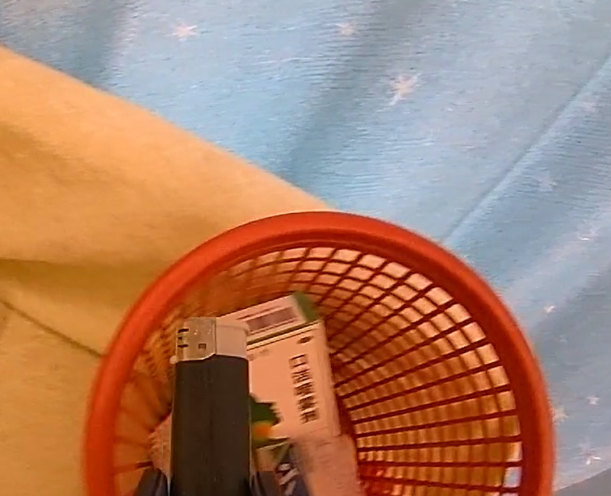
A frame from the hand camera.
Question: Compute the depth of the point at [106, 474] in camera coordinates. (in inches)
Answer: That's 9.3 inches.

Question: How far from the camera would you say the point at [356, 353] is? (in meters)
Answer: That's 0.349 meters.

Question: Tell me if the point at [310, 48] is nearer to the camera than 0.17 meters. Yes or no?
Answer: No.

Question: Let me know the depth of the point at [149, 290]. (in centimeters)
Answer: The depth is 24.2 centimeters.

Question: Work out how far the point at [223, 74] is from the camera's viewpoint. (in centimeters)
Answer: Estimated at 42.2 centimeters.

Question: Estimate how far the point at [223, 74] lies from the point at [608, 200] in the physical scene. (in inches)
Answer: Looks like 13.4 inches.

